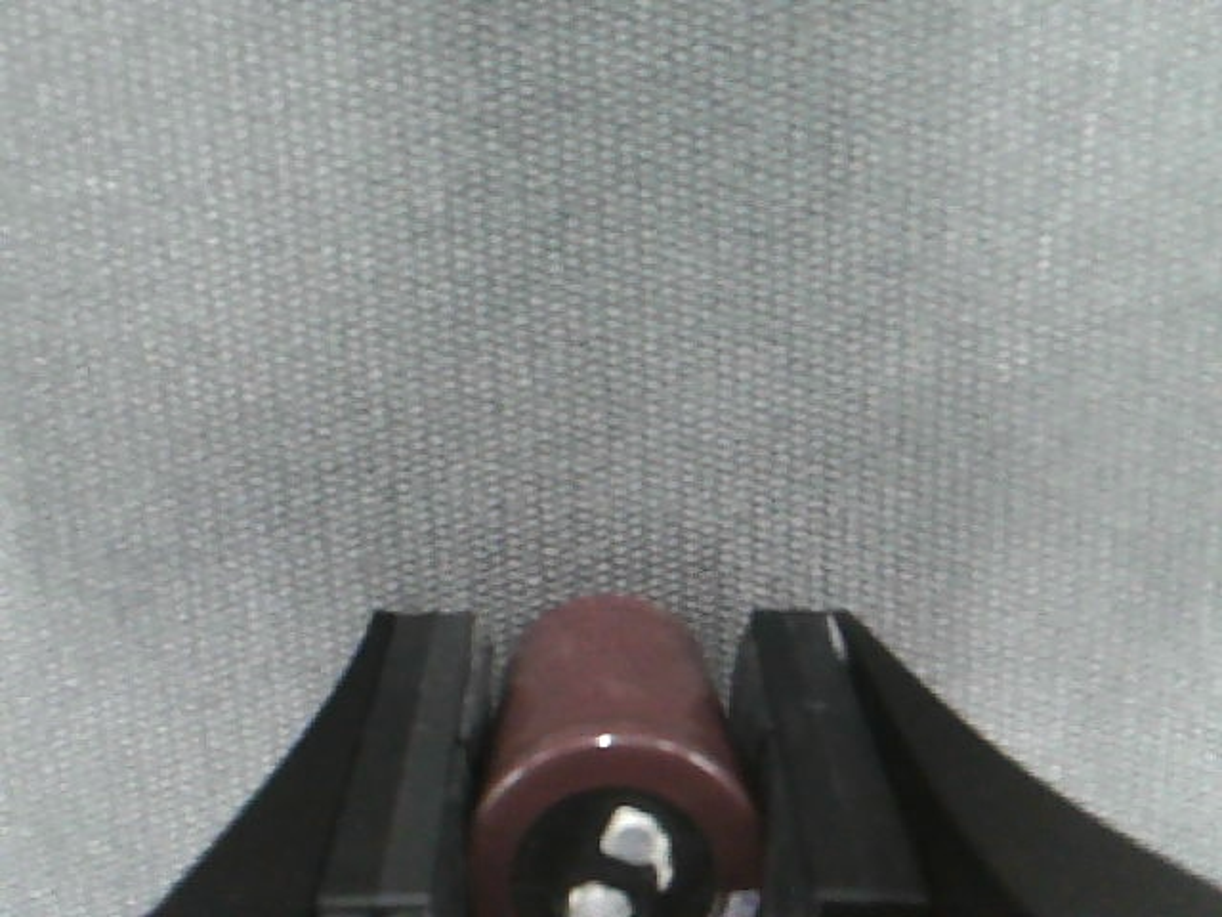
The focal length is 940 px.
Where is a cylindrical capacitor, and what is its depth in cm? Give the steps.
Location: (613, 812)
Opposite edges: (491, 756), (734, 756)
Apparent size = 734 - 491 = 243 px
Actual size ≈ 2.4 cm
Depth = focal length · actual size / apparent size = 940 · 2.4 / 243 = 9.3 cm
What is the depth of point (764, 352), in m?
0.129
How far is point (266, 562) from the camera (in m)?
0.133
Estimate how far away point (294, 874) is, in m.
0.069
